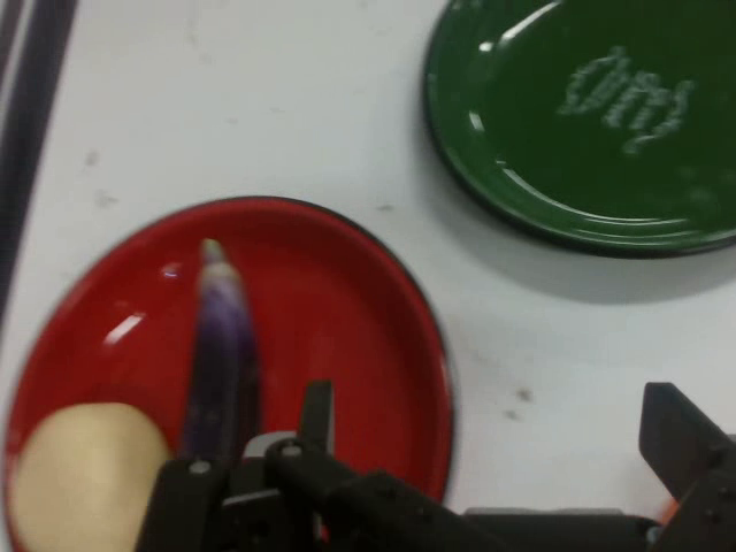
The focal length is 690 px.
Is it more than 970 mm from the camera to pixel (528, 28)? no
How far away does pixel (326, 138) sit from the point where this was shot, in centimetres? Pixel (326, 138) sits about 42.0 cm away.
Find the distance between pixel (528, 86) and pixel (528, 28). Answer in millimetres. That's roughly 40 mm.
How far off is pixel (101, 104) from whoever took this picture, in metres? Approximately 0.482 m.
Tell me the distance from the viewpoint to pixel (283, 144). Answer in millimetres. 427 mm or so.
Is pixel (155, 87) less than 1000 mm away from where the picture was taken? yes
